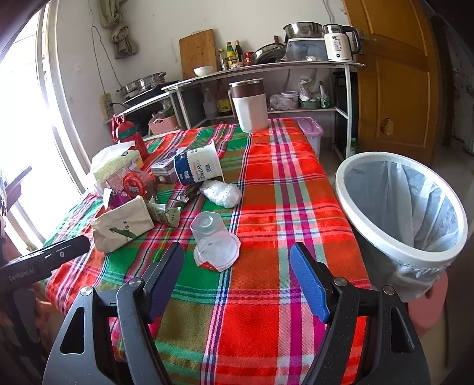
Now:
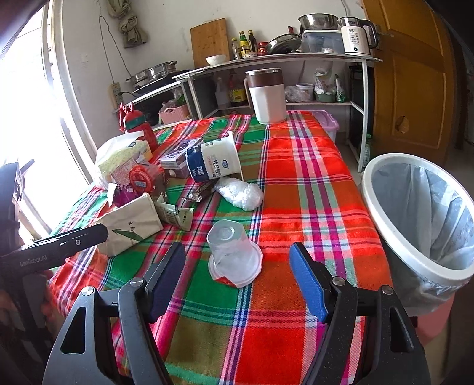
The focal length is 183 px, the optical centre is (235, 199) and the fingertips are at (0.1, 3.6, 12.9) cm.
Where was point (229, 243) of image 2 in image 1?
[210, 233]
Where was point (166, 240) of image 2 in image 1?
[157, 236]
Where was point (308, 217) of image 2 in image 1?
[282, 211]
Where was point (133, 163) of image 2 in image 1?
[126, 170]
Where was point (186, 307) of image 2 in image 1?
[175, 290]
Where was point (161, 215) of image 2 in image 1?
[153, 215]
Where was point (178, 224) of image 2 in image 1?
[167, 221]
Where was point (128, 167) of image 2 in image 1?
[122, 174]
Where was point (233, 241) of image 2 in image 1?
[213, 231]
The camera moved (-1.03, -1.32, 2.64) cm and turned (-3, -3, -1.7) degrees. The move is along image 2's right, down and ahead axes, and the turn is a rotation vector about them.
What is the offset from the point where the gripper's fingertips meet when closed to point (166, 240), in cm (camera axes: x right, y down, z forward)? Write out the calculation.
Same point in image 1: (157, 236)
Lens distortion: small
Without the rotation = (157, 236) rotated by (3, 3, 1.7) degrees = (168, 223)
Shift in y = 223 - 240 = -17 px
Pixels from centre = 223 - 199 = 24 px
Depth = (focal length × move down - pixels from centre × move ahead) / shift = (183 × (-1.32) - 24 × 2.64) / (-17) = (-241.56 - 63.36) / (-17) = -304.92 / (-17) = 17.9 cm
Right of the camera ≈ -7.2 cm
Down from the camera ≈ 4.3 cm
From the fingertips = (right, down, depth) - fingertips = (-7.2, 4.3, 17.9) - (0.1, 3.6, 12.9) = (-7.3, 0.7, 5.0) cm
Between the fingers? no
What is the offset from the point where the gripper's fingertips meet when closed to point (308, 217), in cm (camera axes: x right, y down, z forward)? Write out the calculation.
Same point in image 1: (282, 211)
Lens distortion: too large to triangulate
Depth by eye ≈ 17.2 cm
Right of the camera ≈ 7.3 cm
Down from the camera ≈ 1.8 cm
From the fingertips = (right, down, depth) - fingertips = (7.3, 1.8, 17.2) - (0.1, 3.6, 12.9) = (7.2, -1.8, 4.3) cm
Between the fingers? no
